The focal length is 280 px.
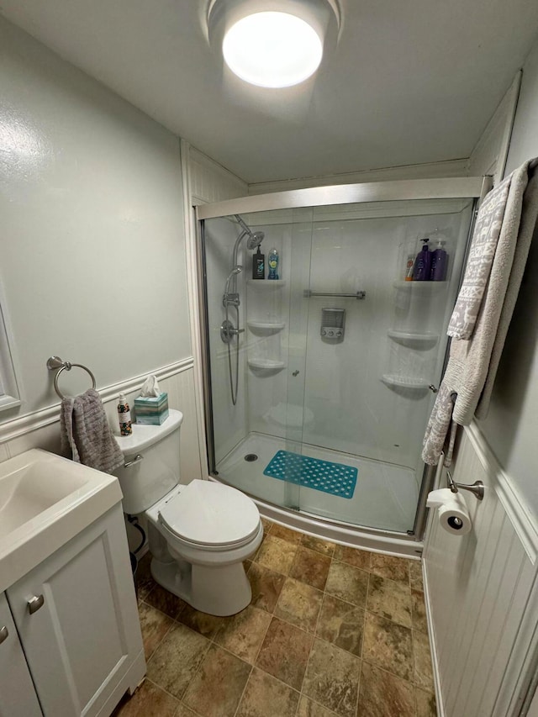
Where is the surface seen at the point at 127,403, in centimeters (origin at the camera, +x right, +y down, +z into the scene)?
(-64, 20, 126)

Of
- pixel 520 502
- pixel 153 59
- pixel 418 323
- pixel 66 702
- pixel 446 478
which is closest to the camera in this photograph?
pixel 520 502

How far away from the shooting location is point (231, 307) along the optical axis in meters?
2.17

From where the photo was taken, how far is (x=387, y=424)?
86.7 inches

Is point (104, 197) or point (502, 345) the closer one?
point (502, 345)

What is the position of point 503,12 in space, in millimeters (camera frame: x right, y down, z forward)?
(669, -990, 802)

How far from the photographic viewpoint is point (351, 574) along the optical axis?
1.49 meters

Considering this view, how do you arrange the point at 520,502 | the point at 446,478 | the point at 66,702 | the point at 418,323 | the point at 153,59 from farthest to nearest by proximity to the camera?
1. the point at 418,323
2. the point at 446,478
3. the point at 153,59
4. the point at 66,702
5. the point at 520,502

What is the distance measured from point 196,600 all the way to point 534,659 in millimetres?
1263

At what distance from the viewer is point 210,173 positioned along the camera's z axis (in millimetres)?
1789

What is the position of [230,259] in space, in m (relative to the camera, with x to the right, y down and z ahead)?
(-0.28, -0.73, 2.06)

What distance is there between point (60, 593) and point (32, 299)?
90 centimetres

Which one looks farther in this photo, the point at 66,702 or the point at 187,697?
the point at 187,697

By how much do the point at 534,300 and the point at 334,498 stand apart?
5.25 feet

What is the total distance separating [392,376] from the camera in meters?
2.13

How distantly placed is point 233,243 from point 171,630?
7.10 feet

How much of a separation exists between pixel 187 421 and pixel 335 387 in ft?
4.03

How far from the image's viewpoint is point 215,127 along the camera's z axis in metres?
1.42

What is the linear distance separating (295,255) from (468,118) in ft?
3.61

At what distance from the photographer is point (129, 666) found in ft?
3.25

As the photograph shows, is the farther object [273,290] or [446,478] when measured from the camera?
[273,290]

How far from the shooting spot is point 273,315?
2.24 metres

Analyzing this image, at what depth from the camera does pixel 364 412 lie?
2.29 m
